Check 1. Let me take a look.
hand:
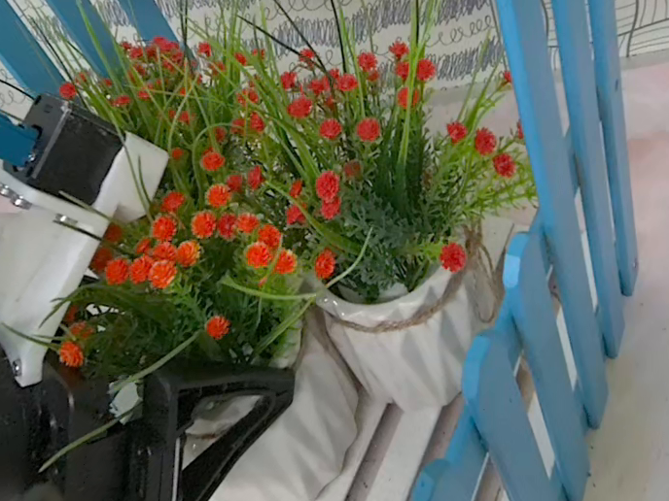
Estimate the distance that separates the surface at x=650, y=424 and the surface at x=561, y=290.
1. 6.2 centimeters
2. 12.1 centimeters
2
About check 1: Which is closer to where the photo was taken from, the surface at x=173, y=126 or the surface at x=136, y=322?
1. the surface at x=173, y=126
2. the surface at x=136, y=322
2
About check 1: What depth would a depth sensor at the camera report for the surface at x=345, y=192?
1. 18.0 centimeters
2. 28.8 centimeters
2
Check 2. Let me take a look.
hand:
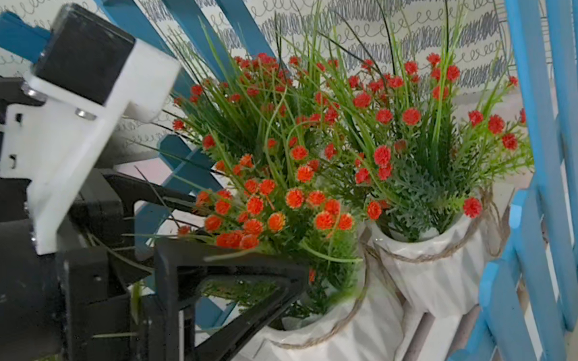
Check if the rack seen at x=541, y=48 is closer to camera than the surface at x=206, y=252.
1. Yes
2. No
1
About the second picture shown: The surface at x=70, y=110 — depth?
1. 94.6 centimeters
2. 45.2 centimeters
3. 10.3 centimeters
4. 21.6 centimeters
4
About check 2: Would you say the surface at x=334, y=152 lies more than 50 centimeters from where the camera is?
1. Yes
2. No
2
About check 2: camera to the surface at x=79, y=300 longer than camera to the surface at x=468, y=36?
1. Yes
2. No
2
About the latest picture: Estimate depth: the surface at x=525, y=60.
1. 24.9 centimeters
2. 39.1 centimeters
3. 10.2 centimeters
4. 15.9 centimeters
4
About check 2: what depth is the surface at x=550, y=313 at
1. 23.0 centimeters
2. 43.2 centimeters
1
